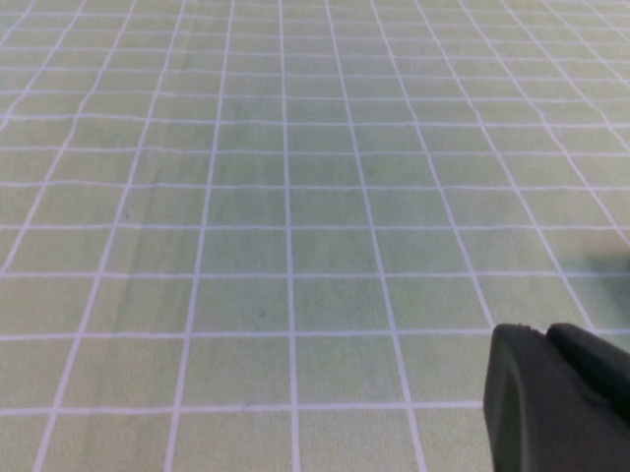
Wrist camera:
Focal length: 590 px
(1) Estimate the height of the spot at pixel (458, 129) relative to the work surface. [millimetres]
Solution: 0
